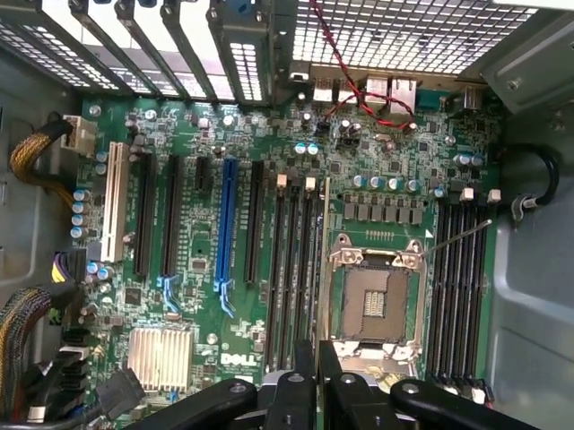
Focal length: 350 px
What's the camera depth reading for point (547, 382)?
Around 21.6 cm
Can you see the green motherboard? (Y/N)
Y
Point (514, 200) and the square silver CPU socket at (376, 300): distance?
Around 12.6 cm
Could you estimate how far point (383, 152) is from the camera?
Around 27.3 cm
